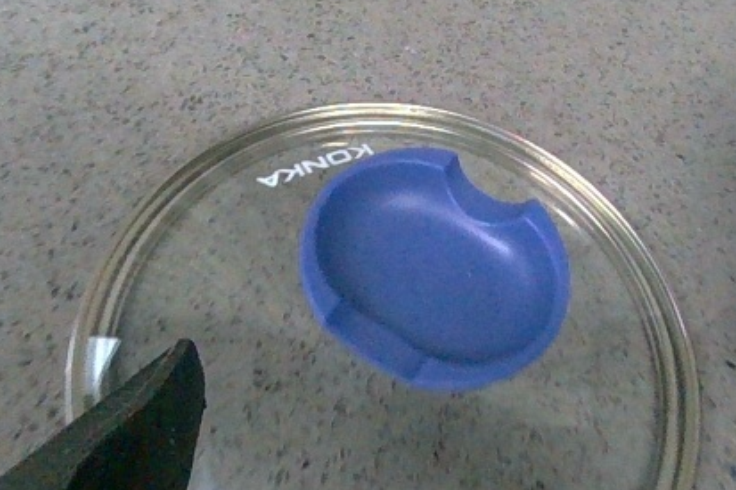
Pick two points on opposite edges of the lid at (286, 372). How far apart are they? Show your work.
True span ≈ 16.8 cm
Opposite edges: (66, 372), (694, 372)
Span in pixels = 694 − 66 = 628 px
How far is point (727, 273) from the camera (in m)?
0.233
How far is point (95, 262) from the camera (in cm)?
19.8
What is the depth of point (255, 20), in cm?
26.5
